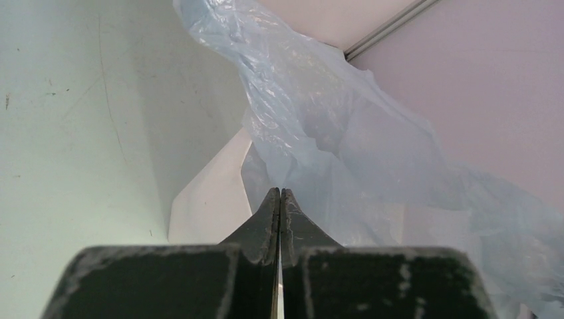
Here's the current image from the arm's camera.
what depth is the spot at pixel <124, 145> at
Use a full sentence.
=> Seen from the camera, the spot at pixel <124, 145> lies at a depth of 0.439 m.
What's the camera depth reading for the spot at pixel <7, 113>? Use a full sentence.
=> The camera is separated from the spot at pixel <7, 113> by 0.365 m.
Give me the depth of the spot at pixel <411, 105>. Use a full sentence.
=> The distance from the camera to the spot at pixel <411, 105> is 0.822 m.
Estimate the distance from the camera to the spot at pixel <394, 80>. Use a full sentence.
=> The spot at pixel <394, 80> is at a depth of 0.858 m.
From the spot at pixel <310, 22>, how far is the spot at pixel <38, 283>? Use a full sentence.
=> The estimated distance from the spot at pixel <38, 283> to the spot at pixel <310, 22> is 0.769 m.
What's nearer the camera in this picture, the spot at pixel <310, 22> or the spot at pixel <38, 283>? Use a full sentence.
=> Comparing how far the spot at pixel <310, 22> and the spot at pixel <38, 283> are from the camera, the nearer is the spot at pixel <38, 283>.
